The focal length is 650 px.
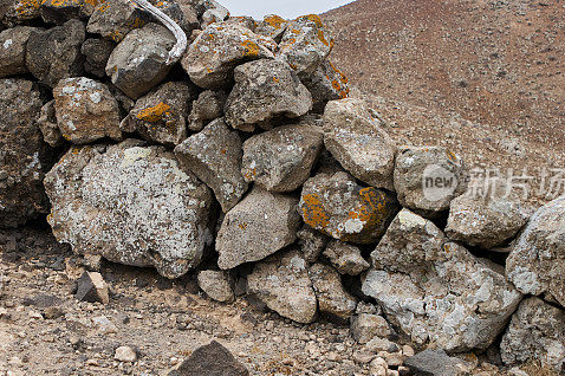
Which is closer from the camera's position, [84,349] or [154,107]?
[84,349]

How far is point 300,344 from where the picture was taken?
6.10 metres

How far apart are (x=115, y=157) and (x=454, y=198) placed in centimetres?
349

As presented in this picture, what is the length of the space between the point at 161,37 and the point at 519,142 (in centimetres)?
1477

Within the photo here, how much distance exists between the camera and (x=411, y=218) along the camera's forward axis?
6.14 metres

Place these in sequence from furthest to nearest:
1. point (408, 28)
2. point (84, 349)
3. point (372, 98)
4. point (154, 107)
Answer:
1. point (408, 28)
2. point (372, 98)
3. point (154, 107)
4. point (84, 349)

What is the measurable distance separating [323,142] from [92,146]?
2601 millimetres

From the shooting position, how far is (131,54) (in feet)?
22.6

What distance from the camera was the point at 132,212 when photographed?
6.78 m

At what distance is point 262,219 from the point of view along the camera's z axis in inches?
255

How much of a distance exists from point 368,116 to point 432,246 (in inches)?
57.5

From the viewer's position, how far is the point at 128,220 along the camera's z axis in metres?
6.78

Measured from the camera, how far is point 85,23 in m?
7.35

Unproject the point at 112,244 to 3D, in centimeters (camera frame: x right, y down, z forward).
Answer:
(-181, 60, 684)

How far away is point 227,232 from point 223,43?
6.31 feet

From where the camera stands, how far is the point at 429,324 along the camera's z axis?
6.09m

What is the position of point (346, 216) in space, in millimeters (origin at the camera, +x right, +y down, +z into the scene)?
(599, 273, 6292)

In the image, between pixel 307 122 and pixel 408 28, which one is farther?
pixel 408 28

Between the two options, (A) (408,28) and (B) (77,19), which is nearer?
(B) (77,19)

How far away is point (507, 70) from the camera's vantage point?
2588 centimetres

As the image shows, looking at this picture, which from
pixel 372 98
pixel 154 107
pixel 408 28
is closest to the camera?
pixel 154 107

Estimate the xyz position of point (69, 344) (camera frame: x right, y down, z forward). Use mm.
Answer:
(-1866, 1374, 5584)

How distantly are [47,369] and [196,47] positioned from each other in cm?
350
